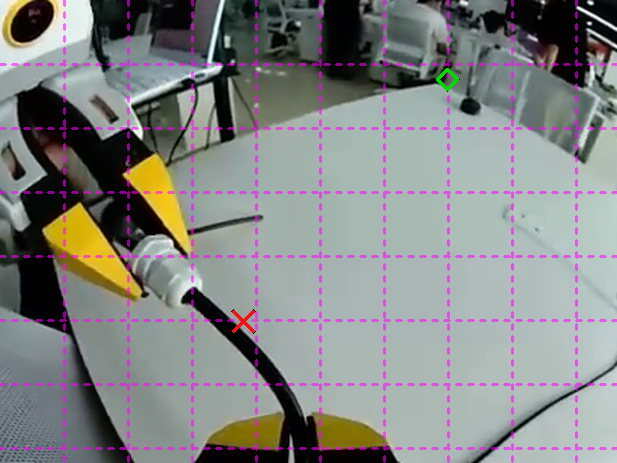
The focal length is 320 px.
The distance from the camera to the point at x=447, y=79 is 282.4 cm.
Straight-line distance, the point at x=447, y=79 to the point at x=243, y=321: 339.0 cm.
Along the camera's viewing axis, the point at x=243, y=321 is 29.6 cm out.
